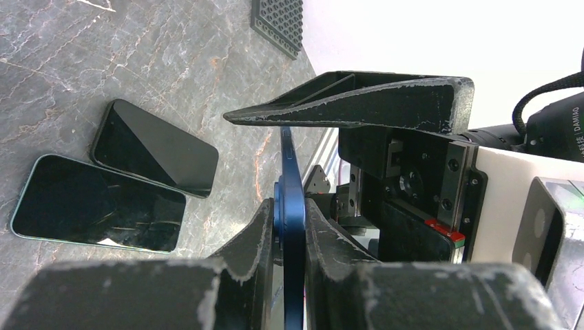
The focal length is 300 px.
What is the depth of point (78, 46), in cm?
28.0
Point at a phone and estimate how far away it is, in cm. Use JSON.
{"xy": [86, 205], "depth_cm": 27.0}
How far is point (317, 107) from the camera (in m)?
0.149
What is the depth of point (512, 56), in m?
0.540
